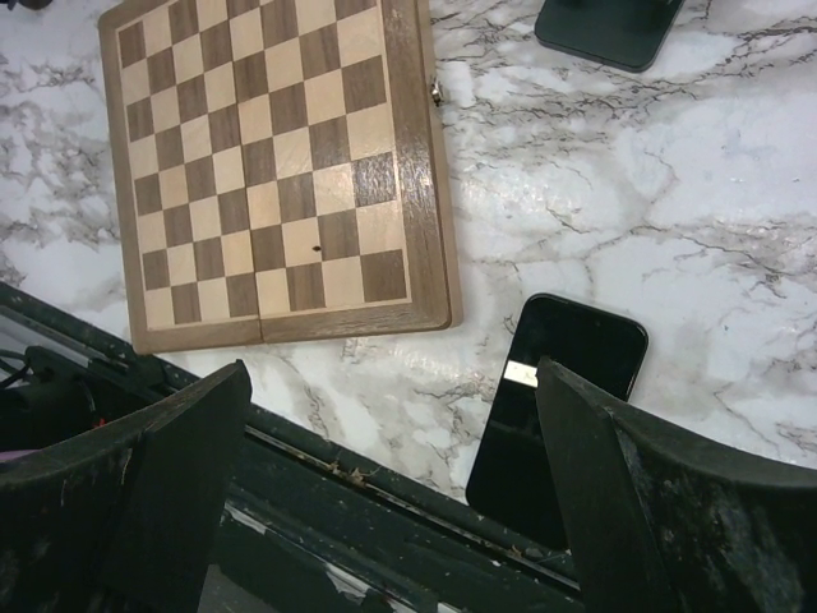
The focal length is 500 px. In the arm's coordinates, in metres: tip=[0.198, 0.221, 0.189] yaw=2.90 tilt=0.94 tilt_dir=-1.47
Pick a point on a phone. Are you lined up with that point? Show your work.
Phone: pixel (596, 344)
Spot straight below the gripper: (520, 339)
Error right in the image ≈ 0.044 m
Error up in the image ≈ -0.003 m
Image right, in the arm's axes = (cos(yaw), sin(yaw)) = (cos(2.90), sin(2.90)) = (-0.971, 0.239)
Image up, in the arm's axes = (-sin(yaw), cos(yaw)) = (-0.239, -0.971)
Move = error right · image right + error up · image up = 0.044 · (-0.971, 0.239) + (-0.003) · (-0.239, -0.971) = (-0.042, 0.013) m
New position = tip + move = (0.198, 0.221) + (-0.042, 0.013) = (0.156, 0.234) m
Distance to move = √((-0.042)² + 0.013²) = 0.044 m
Lined up (within 0.02 m)? 0.044 ≥ 0.02, so no
